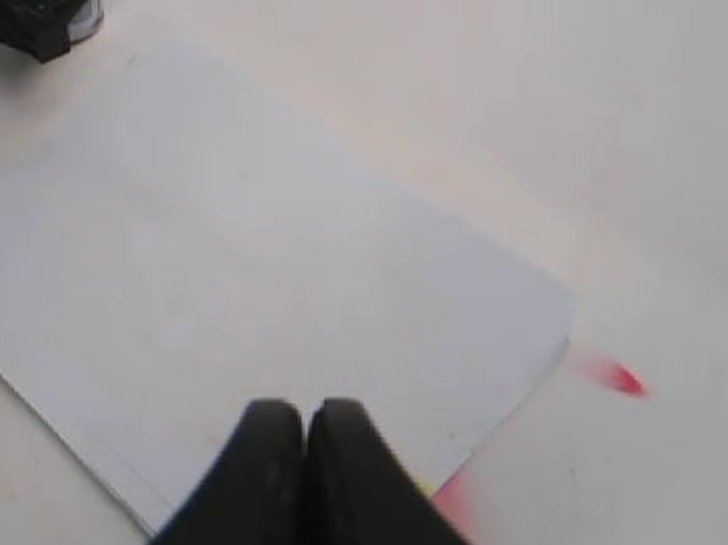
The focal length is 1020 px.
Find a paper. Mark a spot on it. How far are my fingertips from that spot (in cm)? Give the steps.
Where the fingertips would meet: pixel (302, 528), depth ≈ 12.0 cm
Paper: pixel (196, 256), depth ≈ 56.7 cm
Forward = object depth - fingertip depth = 56.7 - 12.0 = 44.7 cm
Right of the fingertips ≈ -5.3 cm
Down from the fingertips ≈ -2.5 cm
Total distance = sqrt(forward^2 + right^2 + down^2) = sqrt(44.7^2 + (-5.3)^2 + (-2.5)^2) = 45.1 cm
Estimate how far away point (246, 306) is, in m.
0.545
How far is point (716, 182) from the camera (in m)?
0.564
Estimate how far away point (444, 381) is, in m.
0.510
